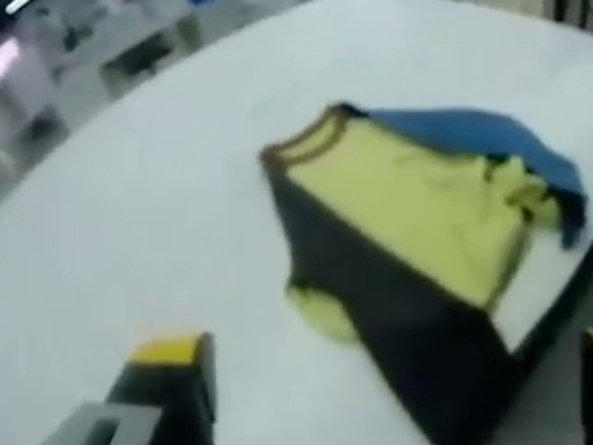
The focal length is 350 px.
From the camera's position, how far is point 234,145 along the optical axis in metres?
0.55

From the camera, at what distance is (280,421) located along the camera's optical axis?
257 mm

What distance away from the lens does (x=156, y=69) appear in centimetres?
285.5

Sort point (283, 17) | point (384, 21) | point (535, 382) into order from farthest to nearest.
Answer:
point (283, 17) > point (384, 21) > point (535, 382)

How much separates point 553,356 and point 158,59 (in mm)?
3447

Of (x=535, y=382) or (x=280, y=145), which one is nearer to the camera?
(x=535, y=382)

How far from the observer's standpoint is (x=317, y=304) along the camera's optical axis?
311 millimetres

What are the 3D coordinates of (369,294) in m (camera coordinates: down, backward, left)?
(0.063, -0.290, -0.061)

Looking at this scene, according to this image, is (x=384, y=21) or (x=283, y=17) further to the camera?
(x=283, y=17)

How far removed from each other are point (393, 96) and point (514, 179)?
11.31 inches

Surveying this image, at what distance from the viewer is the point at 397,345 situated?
0.25 metres

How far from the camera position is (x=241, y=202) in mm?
448

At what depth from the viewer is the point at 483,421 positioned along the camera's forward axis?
199mm

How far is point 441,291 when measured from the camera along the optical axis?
0.869 feet

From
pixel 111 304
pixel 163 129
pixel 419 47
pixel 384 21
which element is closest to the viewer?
pixel 111 304

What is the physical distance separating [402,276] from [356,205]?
0.11 meters

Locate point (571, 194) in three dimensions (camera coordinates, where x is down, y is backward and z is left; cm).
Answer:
(-2.4, -25.0, -25.5)

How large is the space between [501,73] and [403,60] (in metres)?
0.19

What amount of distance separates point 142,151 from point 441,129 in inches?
22.06

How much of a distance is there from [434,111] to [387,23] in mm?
484

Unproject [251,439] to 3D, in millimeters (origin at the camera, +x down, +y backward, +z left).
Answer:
(181, -252, 52)

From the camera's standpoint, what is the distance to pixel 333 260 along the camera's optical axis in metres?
0.33

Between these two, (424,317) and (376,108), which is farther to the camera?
(376,108)
